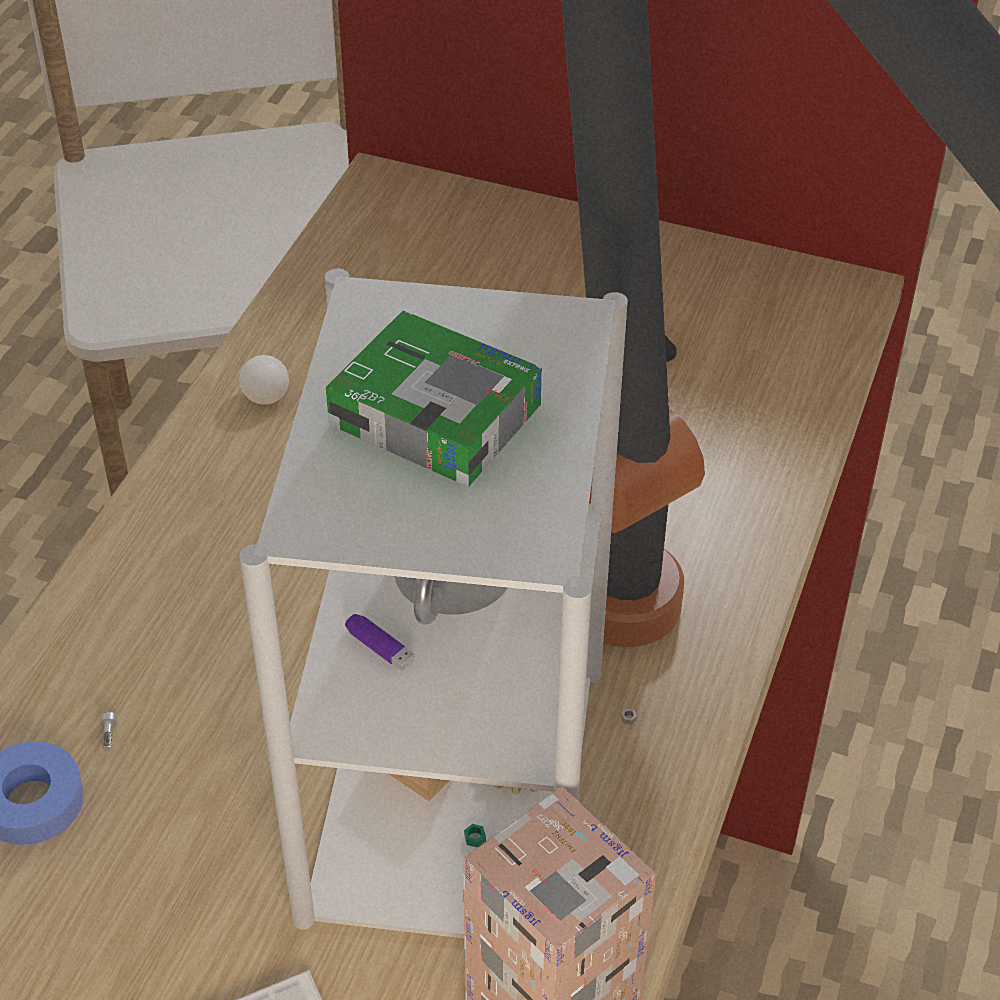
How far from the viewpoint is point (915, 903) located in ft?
7.32

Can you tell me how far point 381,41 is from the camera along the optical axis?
1.64 metres

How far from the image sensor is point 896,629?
2530 millimetres

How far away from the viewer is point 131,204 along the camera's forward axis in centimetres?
243.2

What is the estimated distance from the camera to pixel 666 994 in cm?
214.5

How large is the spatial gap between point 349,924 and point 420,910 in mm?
46

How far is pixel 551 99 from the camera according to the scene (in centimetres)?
162.1

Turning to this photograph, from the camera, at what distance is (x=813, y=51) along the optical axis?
149.6 centimetres

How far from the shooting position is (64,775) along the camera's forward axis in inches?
48.09

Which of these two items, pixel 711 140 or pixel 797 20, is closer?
pixel 797 20

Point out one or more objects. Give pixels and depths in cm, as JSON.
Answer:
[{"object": "ball", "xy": [264, 379], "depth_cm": 147.1}]

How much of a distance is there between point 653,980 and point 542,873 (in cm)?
20.7

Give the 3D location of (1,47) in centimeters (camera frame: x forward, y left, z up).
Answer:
(352.4, 95.7, 86.9)

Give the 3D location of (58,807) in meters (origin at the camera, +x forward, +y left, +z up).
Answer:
(1.204, 0.289, -0.202)

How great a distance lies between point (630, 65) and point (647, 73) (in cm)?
1.9

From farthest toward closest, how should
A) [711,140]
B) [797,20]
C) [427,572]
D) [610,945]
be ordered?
1. [711,140]
2. [797,20]
3. [610,945]
4. [427,572]

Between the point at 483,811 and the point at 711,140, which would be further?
the point at 711,140

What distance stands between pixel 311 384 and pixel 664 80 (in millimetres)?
678
